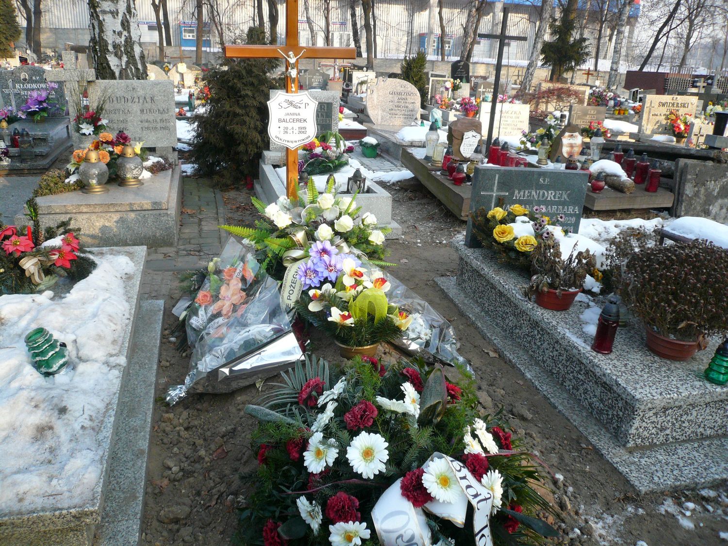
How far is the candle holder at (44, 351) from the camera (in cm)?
187.8
